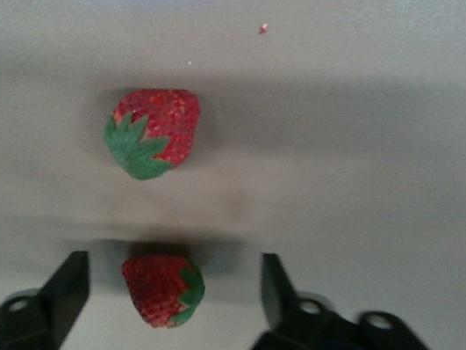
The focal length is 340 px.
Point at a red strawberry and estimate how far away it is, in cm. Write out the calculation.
Pixel: (166, 284)
Endpoints: (154, 255), (180, 324)
Span in the image = √((180 − 154)² + (324 − 255)²) = 74 px
Physical span ≈ 3.2 cm
Depth = focal length × physical span ÷ span in the image = 340 × 3.2 ÷ 74 = 14.7 cm
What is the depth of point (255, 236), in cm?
16.0
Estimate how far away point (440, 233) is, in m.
0.160
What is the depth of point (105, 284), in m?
0.168
